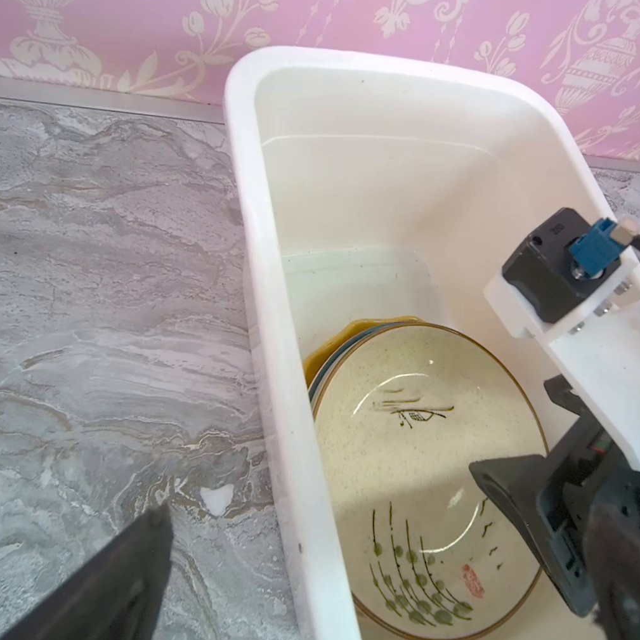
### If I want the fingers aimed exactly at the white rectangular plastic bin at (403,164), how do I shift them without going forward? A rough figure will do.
Roughly 2 centimeters to the right and 2 centimeters up.

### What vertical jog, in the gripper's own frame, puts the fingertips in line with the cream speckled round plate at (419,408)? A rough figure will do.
For the arm to point straight at the cream speckled round plate at (419,408), its up/down shift in the tool frame is 13 centimeters down.

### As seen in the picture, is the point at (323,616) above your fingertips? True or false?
False.

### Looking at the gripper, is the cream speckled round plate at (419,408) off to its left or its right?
Pretty sure it's right.

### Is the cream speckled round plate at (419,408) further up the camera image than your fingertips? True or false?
True.

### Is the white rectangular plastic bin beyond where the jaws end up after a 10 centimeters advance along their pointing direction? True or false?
True

